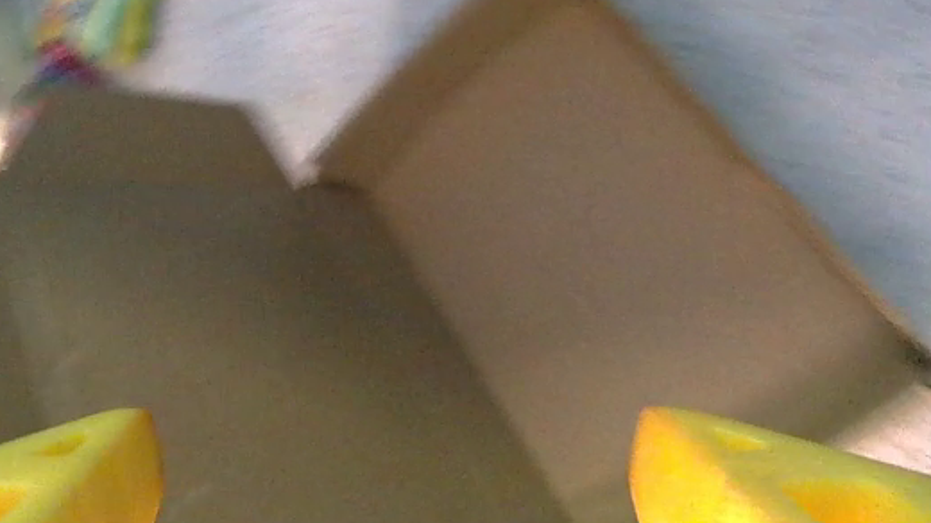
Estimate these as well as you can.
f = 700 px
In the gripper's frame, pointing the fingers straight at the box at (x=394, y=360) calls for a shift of 0.002 metres right and 0.116 metres down.
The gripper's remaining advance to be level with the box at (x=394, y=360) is 0.154 metres.
